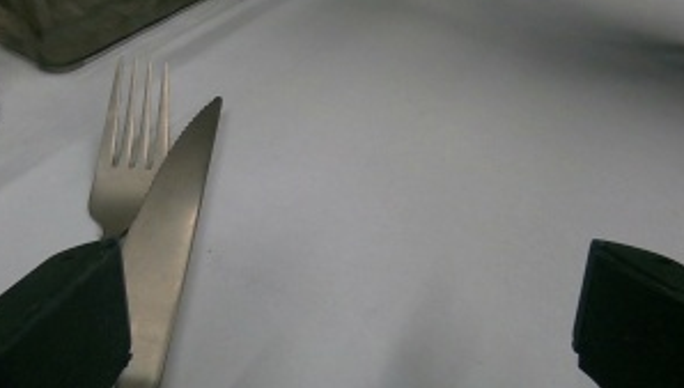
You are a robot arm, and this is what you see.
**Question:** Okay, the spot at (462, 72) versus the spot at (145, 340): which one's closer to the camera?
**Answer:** The spot at (145, 340).

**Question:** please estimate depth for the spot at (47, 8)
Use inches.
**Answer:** 7.4 inches.

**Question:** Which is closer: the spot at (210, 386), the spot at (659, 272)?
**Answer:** The spot at (659, 272).

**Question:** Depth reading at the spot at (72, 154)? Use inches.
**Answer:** 6.9 inches.

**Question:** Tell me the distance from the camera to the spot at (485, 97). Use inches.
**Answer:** 10.1 inches.

